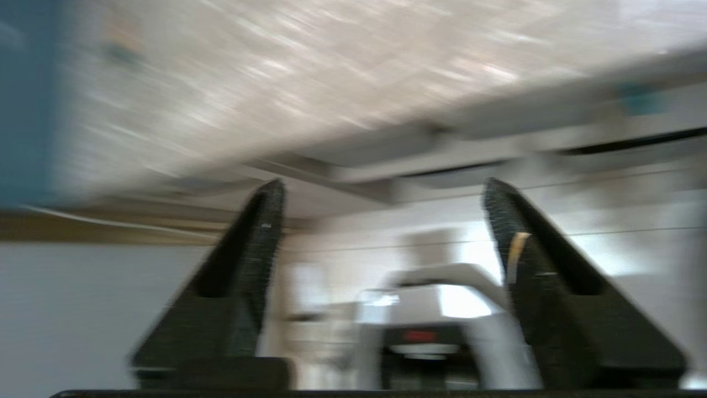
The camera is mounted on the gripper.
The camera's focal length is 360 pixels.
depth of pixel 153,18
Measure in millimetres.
519 mm.
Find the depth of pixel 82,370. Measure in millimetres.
770 mm.
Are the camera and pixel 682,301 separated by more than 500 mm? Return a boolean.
True
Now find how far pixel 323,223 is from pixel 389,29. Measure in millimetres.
1099 mm.
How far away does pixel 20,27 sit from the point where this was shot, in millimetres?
577 mm.
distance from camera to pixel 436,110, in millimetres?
302 mm.
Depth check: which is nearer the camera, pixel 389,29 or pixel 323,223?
Pixel 389,29.
